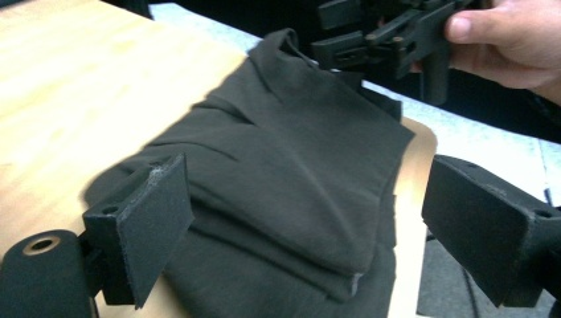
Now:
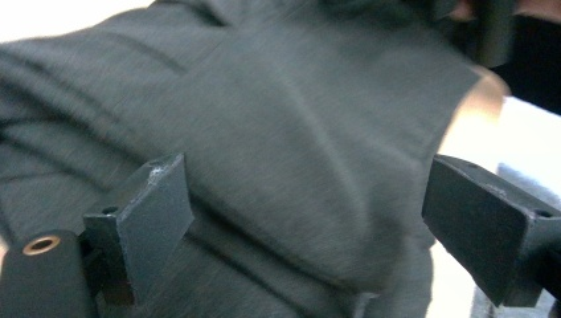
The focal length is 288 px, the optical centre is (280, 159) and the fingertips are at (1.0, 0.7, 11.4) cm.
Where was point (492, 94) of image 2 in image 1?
[426, 142]
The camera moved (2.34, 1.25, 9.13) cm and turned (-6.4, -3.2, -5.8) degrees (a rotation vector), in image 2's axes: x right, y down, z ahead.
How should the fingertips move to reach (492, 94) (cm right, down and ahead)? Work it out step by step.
In image 1: (426, 142)
Lens distortion: small
With the camera's turn undone = (426, 142) rotated by (6.4, 3.2, 5.8) degrees = (451, 125)
Disparity in x = 451 − 492 = -41 px
Pixels from centre = 451 − 280 = 171 px
Depth = (focal length × move right − pixels from centre × move ahead) / disparity = (288 × 2.34 − 171 × 9.13) / (-41) = (673.92 − 1561.23) / (-41) = -887.31 / (-41) = 21.6 cm
Right of the camera ≈ 16.1 cm
Down from the camera ≈ -4.9 cm
From the fingertips = (right, down, depth) − fingertips = (16.1, -4.9, 21.6) − (1.0, 0.7, 11.4) = (15.1, -5.6, 10.2) cm
Between the fingers? no
